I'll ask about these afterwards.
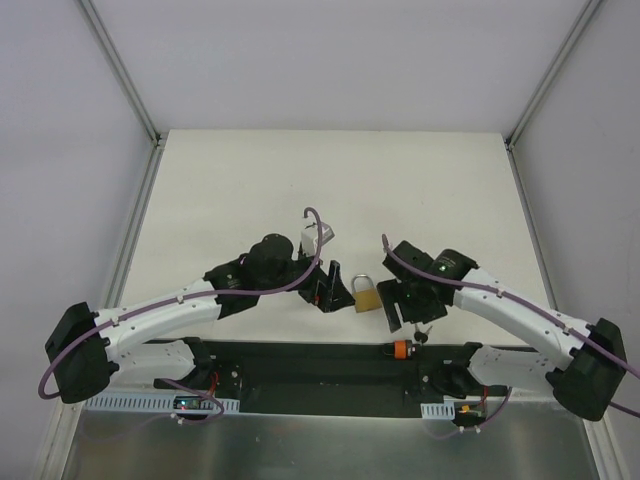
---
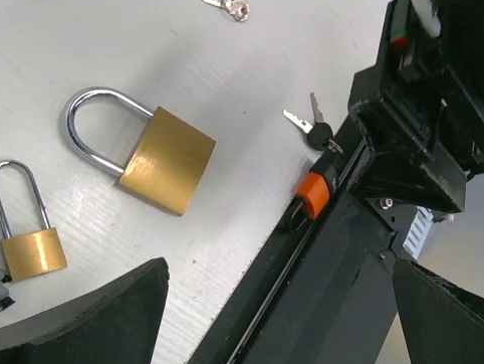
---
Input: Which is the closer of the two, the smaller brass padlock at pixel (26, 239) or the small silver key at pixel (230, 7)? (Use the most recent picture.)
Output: The smaller brass padlock.
